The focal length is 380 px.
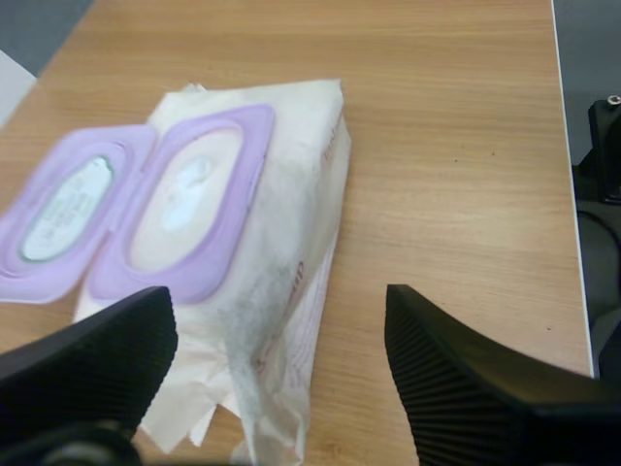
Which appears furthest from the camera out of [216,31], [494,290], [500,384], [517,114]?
[216,31]

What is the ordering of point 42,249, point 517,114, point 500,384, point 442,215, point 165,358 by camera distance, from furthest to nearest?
point 517,114 → point 442,215 → point 42,249 → point 165,358 → point 500,384

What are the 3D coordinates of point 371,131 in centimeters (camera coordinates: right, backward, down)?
(3.9, -27.5, -7.3)

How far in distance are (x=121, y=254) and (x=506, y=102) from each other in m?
0.267

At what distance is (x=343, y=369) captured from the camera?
0.198m

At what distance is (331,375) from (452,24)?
0.301 meters

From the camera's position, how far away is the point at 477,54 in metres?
0.298

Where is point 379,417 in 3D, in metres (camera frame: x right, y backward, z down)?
(0.031, -0.185, 0.092)

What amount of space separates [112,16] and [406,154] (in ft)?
1.198

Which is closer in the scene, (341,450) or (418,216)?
(341,450)

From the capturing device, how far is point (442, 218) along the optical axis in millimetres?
233

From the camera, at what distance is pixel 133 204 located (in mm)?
180

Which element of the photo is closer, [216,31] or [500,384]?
[500,384]

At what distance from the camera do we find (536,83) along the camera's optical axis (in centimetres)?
27.5

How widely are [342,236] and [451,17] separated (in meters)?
0.232

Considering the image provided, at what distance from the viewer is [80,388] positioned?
68 millimetres

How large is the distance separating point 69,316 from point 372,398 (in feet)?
0.627

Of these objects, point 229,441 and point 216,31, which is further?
point 216,31

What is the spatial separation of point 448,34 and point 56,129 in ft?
1.135

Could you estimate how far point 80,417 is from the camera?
0.069 m

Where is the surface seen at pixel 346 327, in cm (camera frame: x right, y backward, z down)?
(1.6, -20.9, 5.3)

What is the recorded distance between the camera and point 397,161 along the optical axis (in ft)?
0.850

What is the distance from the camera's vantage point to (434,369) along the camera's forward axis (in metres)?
0.076
